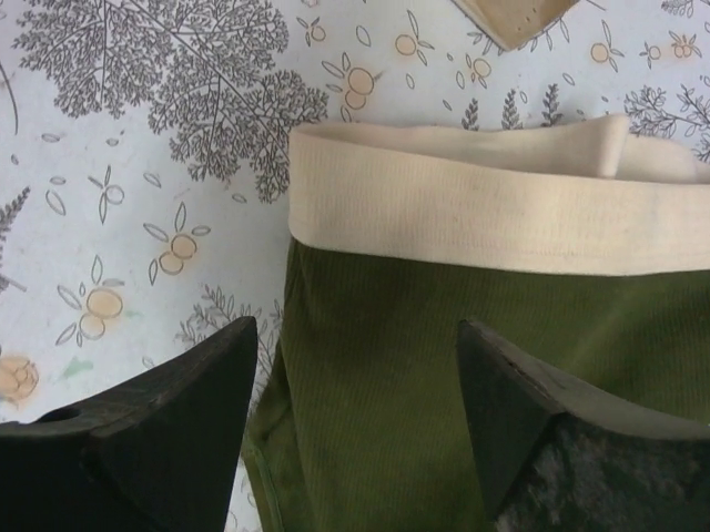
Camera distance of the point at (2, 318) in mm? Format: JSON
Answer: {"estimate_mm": 178}
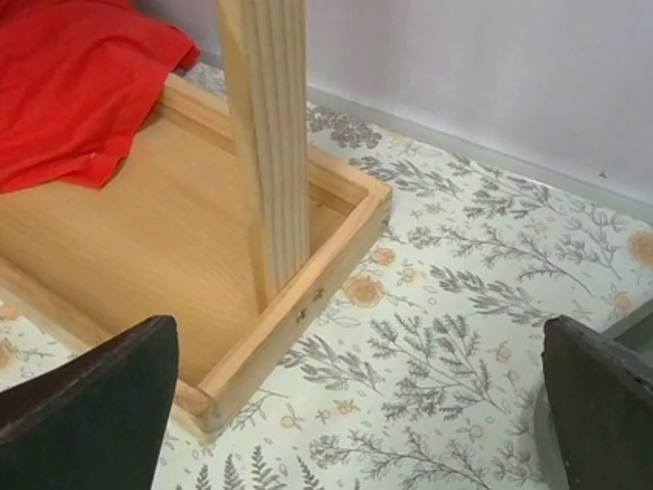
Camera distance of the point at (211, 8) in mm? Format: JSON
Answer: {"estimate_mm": 682}
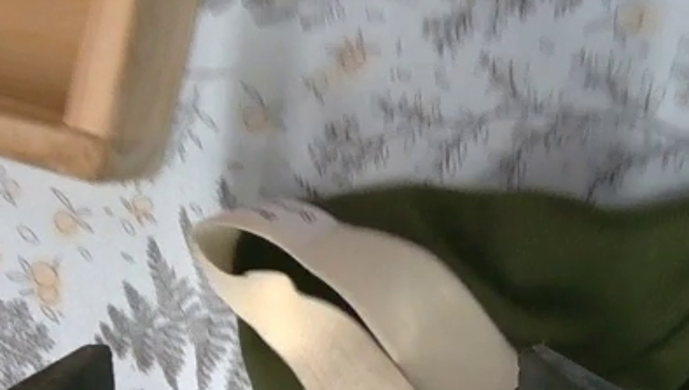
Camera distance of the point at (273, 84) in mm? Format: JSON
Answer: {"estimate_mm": 286}
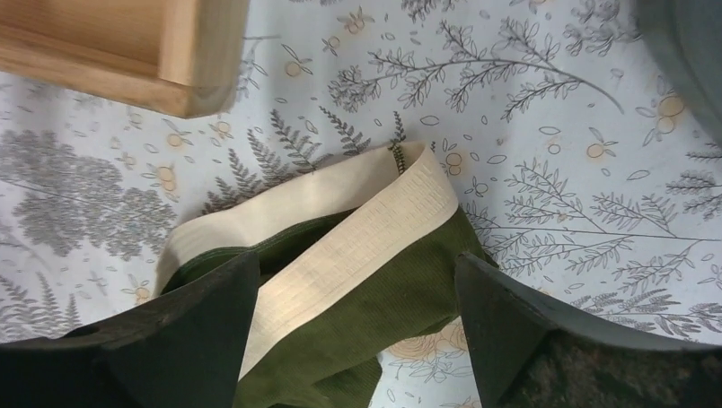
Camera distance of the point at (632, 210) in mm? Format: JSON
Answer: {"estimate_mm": 229}
